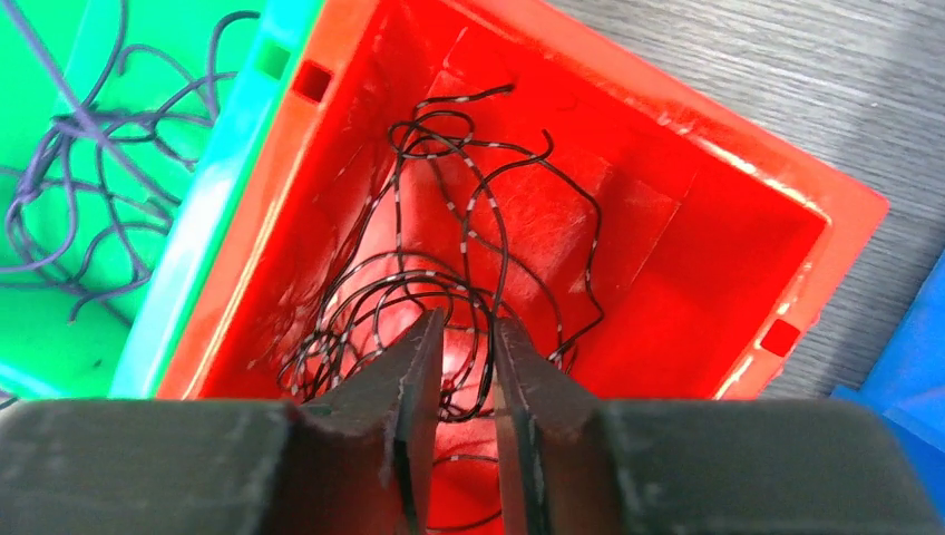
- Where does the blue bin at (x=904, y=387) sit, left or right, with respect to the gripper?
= right
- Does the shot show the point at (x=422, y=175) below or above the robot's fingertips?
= above
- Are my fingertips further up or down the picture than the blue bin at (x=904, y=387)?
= up
